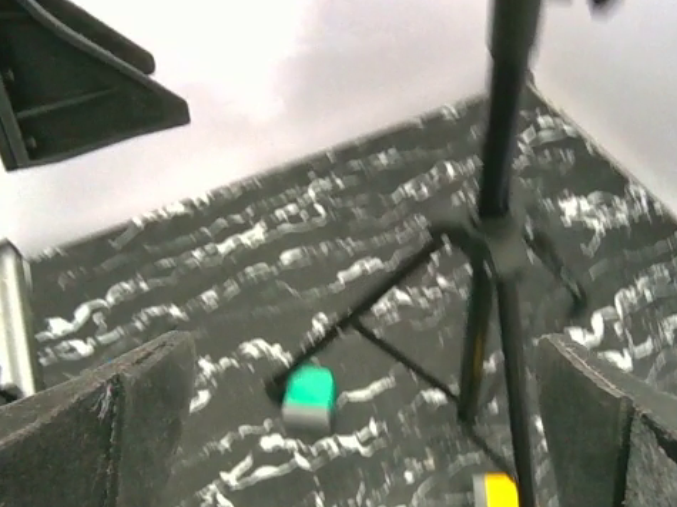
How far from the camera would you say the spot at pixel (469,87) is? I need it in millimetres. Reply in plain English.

The spot at pixel (469,87) lies at roughly 887 mm from the camera.

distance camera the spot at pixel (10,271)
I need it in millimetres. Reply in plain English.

The depth of the spot at pixel (10,271) is 753 mm.

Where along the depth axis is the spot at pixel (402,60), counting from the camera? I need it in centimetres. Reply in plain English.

The distance between the lens and the spot at pixel (402,60) is 82.8 cm.

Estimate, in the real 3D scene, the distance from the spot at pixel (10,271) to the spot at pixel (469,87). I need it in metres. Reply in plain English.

The distance of the spot at pixel (10,271) from the spot at pixel (469,87) is about 0.641 m.

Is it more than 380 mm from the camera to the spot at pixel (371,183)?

yes

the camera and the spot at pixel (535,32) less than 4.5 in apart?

no

